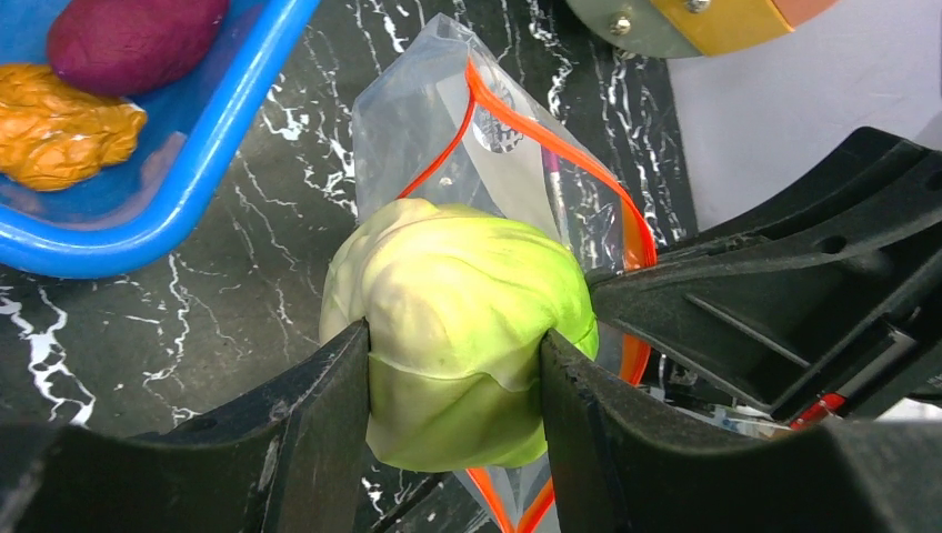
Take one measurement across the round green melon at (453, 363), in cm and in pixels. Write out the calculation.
Actual span ≈ 7.9 cm
Endpoints: (436, 472), (478, 210)
Span in the image = √((478 − 436)² + (472 − 210)²) = 265 px
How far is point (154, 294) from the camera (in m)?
0.294
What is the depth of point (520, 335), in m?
0.129
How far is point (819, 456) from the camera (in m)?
0.032
